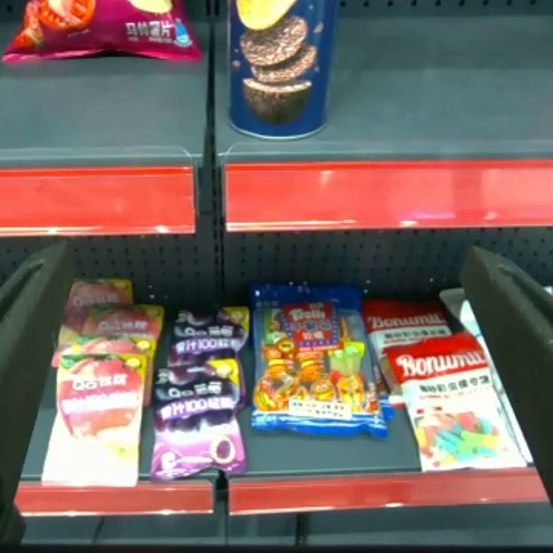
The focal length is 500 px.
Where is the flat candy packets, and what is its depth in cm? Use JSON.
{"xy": [312, 361], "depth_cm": 65.6}
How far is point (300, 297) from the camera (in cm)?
73.5
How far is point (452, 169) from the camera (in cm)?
29.0
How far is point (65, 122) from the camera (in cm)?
32.7
